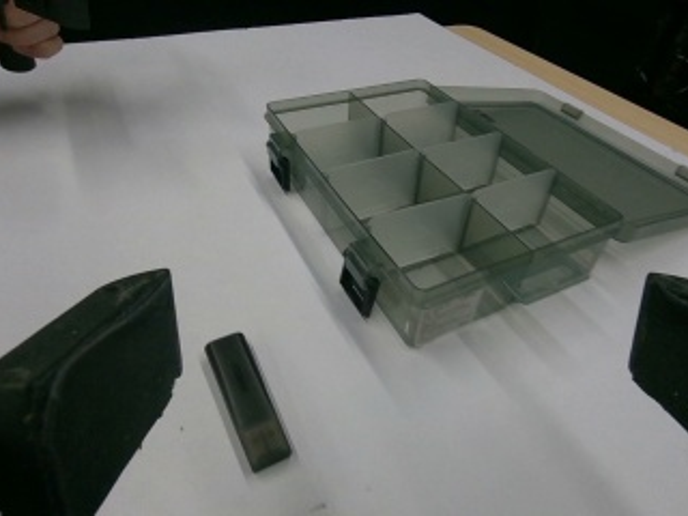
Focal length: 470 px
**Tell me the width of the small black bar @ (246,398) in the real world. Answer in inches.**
0.6 in

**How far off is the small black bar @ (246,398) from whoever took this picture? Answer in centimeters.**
19.2 cm

